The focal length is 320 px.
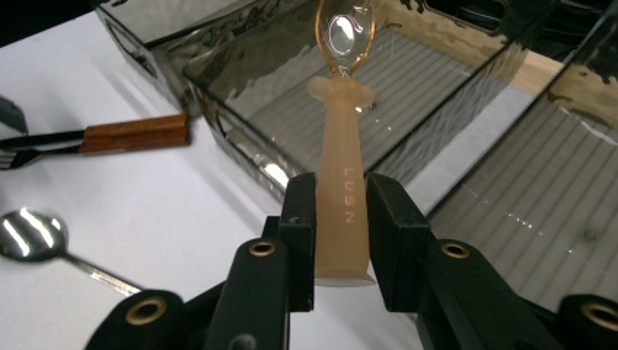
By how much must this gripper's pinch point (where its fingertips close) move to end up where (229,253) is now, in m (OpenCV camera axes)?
(-0.065, 0.049, 0.111)

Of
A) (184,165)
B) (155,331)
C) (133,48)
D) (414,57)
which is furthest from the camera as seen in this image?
(414,57)

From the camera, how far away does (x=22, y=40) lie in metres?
0.402

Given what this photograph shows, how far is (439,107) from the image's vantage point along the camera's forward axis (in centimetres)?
18.6

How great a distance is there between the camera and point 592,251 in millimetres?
207

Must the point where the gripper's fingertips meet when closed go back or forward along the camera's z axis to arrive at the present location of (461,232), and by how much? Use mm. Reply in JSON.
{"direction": "forward", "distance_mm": 108}

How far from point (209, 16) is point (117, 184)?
25.4cm

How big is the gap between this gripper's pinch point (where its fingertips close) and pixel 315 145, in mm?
163

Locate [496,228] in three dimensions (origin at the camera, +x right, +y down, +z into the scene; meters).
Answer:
(0.131, 0.037, 0.220)

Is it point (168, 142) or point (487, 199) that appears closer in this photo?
point (487, 199)

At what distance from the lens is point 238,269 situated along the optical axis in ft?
0.205

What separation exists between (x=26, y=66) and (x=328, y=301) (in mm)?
437

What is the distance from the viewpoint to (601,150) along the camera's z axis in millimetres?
252

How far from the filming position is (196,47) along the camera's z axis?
0.256m

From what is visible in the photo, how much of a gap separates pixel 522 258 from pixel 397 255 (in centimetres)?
18.5

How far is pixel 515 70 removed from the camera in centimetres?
28.1

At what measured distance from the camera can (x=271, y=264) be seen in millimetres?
64

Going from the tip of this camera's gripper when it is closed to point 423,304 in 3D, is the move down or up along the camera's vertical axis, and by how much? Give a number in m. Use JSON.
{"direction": "down", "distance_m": 0.023}

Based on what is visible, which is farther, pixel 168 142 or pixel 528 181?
pixel 168 142

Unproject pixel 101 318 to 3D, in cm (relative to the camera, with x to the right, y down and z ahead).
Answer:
(-13.5, 9.3, 20.4)

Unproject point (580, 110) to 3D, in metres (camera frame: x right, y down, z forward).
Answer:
(0.239, -0.057, 0.276)

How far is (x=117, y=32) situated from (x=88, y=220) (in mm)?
181

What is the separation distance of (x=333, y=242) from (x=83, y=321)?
0.686 ft

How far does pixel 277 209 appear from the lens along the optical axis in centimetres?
23.9

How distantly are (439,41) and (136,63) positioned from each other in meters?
0.313

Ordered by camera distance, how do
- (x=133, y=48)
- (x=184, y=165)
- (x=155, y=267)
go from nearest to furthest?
(x=155, y=267) < (x=184, y=165) < (x=133, y=48)

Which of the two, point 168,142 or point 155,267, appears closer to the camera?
point 155,267
